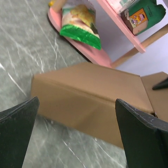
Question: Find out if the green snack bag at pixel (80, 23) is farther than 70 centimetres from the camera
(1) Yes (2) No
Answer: (2)

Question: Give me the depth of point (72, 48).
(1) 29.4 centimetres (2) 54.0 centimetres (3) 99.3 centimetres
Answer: (2)

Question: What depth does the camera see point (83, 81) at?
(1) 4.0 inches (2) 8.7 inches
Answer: (2)

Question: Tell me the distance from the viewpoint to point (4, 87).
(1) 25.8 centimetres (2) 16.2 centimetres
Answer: (1)

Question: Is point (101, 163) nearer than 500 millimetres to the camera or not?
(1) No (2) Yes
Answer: (2)

